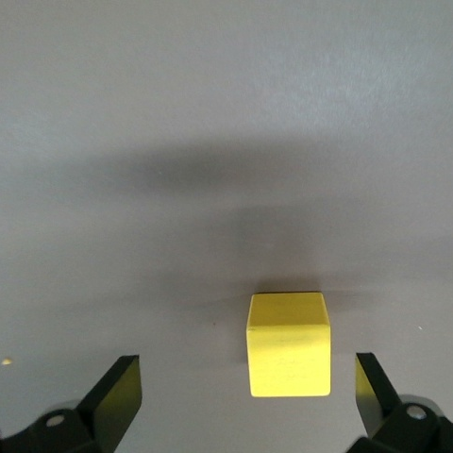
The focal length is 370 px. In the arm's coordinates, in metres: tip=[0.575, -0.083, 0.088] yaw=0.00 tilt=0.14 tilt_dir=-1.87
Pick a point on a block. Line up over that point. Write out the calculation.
Block: pixel (289, 343)
Going straight down, the gripper lands at: (261, 278)
Error right in the image ~ 0.019 m
Error up in the image ~ -0.023 m
Image right, in the arm's axes = (cos(yaw), sin(yaw)) = (cos(0.00), sin(0.00)) = (1.000, 0.000)
Image up, in the arm's axes = (-sin(yaw), cos(yaw)) = (0.000, 1.000)
Move = error right * image right + error up * image up = 0.019 * (1.000, 0.000) + (-0.023) * (0.000, 1.000) = (0.019, -0.023) m
New position = tip + move = (0.575, -0.083) + (0.019, -0.023) = (0.594, -0.106) m
Length of the move = sqrt(0.019**2 + (-0.023)**2) = 0.030 m
Already lined up (within 0.02 m)? 0.030 >= 0.02, so no
